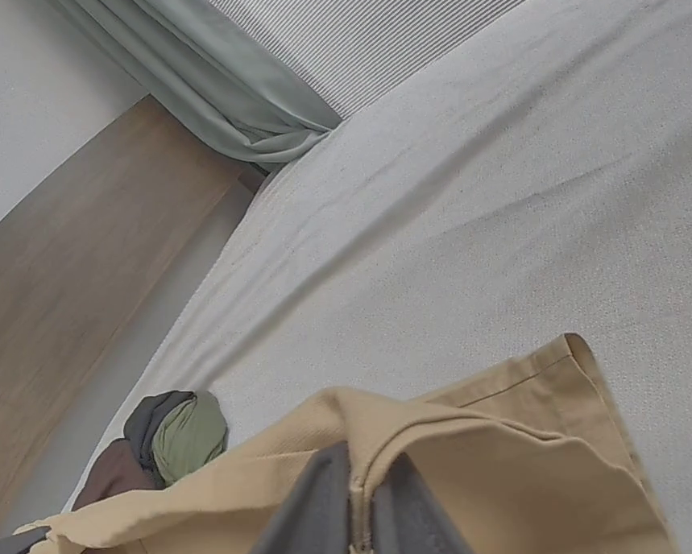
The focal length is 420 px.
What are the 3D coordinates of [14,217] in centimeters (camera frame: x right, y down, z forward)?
(-79.0, -12.1, 83.0)

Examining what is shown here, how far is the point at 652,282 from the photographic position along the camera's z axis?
198mm

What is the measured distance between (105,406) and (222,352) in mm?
511

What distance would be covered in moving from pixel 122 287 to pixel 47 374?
0.886 feet

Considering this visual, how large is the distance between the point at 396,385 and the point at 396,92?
2.668ft

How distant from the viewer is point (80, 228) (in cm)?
92.9

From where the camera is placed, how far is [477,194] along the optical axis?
15.27 inches

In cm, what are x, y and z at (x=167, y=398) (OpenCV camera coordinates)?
(-23.8, 16.6, 53.1)

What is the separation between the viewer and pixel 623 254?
0.224 metres

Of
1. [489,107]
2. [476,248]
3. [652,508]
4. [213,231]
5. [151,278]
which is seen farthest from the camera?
[213,231]

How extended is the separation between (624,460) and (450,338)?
15.3 centimetres

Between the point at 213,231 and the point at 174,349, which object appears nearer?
the point at 174,349

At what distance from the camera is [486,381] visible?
234 millimetres

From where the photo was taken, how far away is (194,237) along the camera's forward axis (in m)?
1.186

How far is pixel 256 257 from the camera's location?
0.814 metres

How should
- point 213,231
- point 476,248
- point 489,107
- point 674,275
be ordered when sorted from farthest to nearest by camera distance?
point 213,231 > point 489,107 > point 476,248 > point 674,275

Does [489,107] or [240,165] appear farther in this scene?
[240,165]

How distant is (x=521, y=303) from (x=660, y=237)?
98mm

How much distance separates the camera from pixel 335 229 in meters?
0.604

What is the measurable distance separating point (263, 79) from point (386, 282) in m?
0.909

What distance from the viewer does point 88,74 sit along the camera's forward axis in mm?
1064

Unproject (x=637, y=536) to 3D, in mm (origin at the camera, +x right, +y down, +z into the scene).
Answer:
(107, 100, 124)
